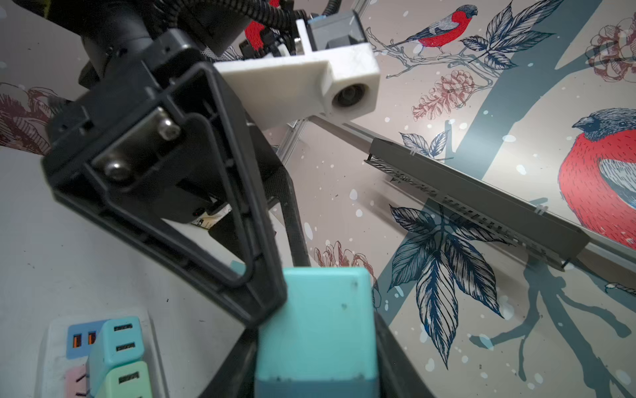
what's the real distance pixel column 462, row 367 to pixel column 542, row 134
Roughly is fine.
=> 522 mm
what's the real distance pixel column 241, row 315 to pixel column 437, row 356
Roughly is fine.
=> 636 mm
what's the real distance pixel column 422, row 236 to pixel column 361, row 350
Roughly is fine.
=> 594 mm
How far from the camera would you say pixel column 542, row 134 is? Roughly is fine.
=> 504 mm
